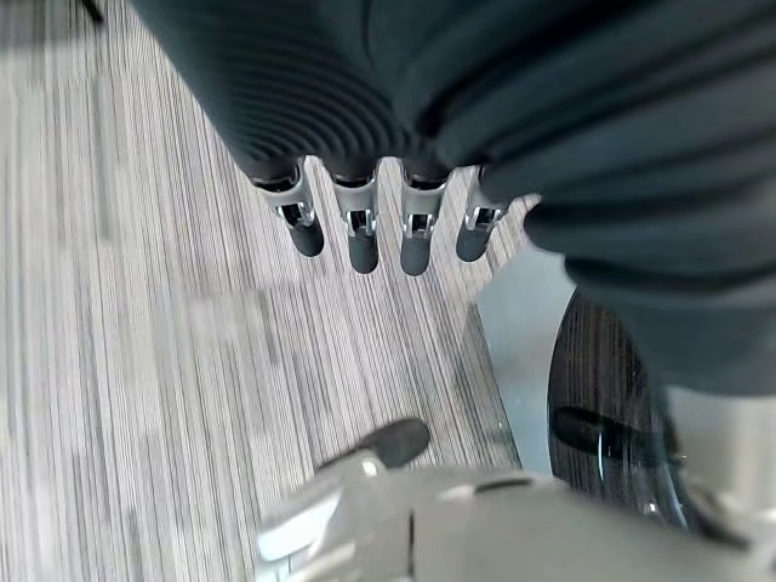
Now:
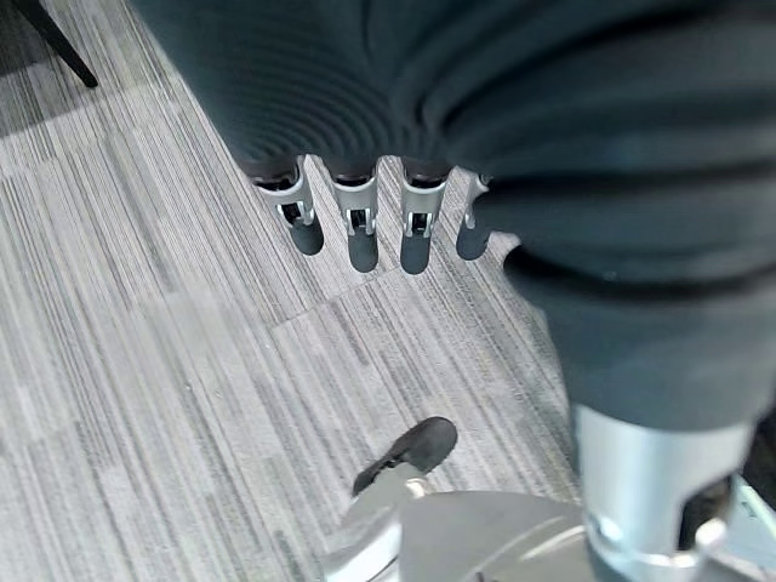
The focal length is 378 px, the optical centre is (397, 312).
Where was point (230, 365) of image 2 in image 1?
[140, 328]
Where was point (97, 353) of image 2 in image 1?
[19, 283]
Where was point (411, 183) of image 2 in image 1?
on the gripper
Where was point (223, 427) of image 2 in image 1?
[114, 387]
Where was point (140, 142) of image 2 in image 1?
[125, 90]
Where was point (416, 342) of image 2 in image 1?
[331, 352]
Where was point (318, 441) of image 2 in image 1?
[202, 427]
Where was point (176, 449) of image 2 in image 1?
[62, 397]
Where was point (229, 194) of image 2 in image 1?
[193, 160]
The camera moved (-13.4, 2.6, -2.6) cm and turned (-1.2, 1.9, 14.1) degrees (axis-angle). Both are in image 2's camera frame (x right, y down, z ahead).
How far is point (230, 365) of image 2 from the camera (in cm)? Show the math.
Match in image 1: (140, 328)
Lens distortion: small
Corrected for the turn = (140, 328) rotated by (1.2, -1.9, -14.1) degrees = (133, 385)
Disparity in x = 133 - 230 = -97 px
Pixels from centre = 133 - 397 = -264 px
Depth = (focal length · move right - pixels from centre · move ahead) / disparity = (378 · (-13.4) - (-264) · (-2.6)) / (-97) = (-5065.2 - 686.4) / (-97) = -5751.6 / (-97) = 59.3 cm
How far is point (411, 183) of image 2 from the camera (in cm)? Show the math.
Match in image 1: it moves with the camera, so can't triangulate
Estimated depth ≈ 12.3 cm
